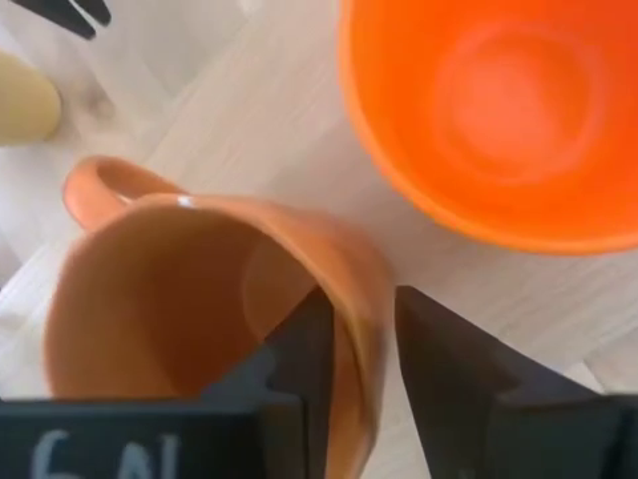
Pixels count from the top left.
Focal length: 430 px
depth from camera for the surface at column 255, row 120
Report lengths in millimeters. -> Estimated at 196 mm.
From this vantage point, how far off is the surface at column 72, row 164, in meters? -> About 0.413 m from the camera.
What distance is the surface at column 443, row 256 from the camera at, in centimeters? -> About 17.6 cm from the camera.
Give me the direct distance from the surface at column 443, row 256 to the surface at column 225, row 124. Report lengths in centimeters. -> I'd say 11.4 cm.
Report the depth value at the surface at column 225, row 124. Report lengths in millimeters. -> Around 201 mm.
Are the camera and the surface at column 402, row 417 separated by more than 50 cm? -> No.
